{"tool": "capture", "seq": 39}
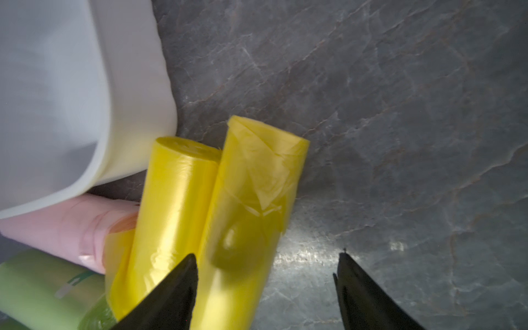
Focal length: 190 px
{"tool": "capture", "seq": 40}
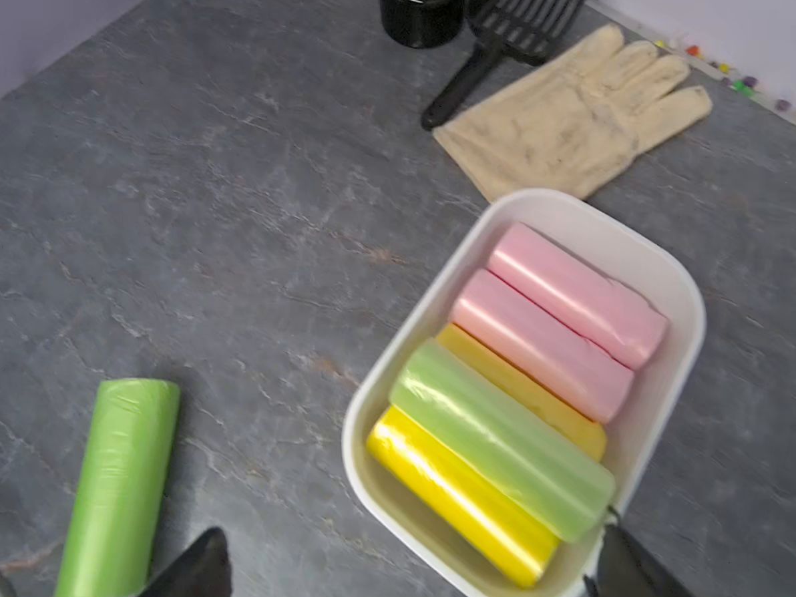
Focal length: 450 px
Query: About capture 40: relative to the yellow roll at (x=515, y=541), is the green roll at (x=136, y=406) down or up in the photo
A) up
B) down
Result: A)
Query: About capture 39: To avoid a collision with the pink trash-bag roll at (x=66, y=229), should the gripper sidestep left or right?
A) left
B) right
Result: B)
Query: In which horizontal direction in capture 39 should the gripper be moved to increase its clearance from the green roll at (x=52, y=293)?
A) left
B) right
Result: B)
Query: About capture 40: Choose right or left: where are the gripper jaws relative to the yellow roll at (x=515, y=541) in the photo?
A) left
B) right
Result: A)
